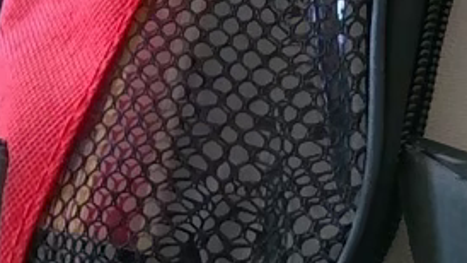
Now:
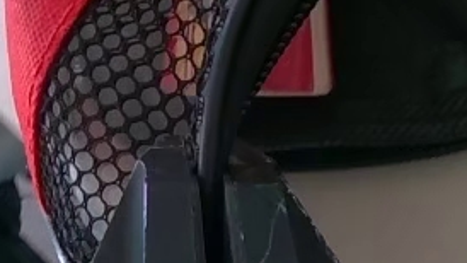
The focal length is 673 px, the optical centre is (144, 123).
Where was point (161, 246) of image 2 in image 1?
on the gripper
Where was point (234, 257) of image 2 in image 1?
on the gripper
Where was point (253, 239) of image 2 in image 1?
on the gripper
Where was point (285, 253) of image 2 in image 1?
on the gripper
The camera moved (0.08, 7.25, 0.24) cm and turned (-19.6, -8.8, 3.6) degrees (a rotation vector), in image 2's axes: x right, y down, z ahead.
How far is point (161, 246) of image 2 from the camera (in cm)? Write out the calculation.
In image 1: it moves with the camera, so can't triangulate
Estimated depth ≈ 9.4 cm
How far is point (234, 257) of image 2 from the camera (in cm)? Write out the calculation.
In image 1: it moves with the camera, so can't triangulate
Estimated depth ≈ 9.3 cm
